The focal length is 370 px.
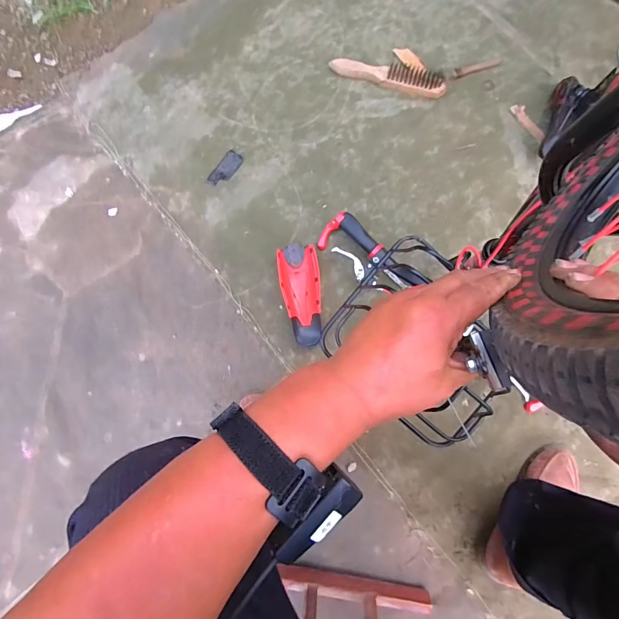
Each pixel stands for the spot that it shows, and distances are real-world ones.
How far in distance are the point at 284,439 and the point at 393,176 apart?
2.313ft

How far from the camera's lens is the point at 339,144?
798mm

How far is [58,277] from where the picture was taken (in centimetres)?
75.0

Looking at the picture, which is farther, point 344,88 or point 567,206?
point 344,88

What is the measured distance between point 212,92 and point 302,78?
200mm

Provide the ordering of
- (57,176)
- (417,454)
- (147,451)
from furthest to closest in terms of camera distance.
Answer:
1. (57,176)
2. (417,454)
3. (147,451)

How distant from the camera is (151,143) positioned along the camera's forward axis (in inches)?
31.12

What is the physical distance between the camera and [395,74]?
0.82 metres

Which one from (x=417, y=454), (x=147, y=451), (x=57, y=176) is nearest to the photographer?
(x=147, y=451)

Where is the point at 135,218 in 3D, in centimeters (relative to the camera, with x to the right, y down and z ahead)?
(-36.0, -18.8, 77.3)

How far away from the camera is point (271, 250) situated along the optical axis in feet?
2.49

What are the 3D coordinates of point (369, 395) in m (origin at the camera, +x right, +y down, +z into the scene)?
(0.039, 0.056, 0.241)

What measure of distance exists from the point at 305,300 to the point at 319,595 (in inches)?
20.63

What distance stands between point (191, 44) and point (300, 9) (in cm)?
26.1

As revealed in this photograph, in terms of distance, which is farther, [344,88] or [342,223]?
[344,88]

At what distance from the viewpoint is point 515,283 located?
26.8 centimetres

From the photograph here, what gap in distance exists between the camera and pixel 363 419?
241mm

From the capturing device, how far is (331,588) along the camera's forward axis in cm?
65.6

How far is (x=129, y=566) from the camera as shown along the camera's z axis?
0.600 ft

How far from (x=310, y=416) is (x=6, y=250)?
0.82 metres

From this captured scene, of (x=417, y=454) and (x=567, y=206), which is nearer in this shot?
(x=567, y=206)

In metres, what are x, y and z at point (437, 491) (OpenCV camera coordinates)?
(0.243, 0.347, 0.708)

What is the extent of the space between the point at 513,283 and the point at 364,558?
0.64 metres
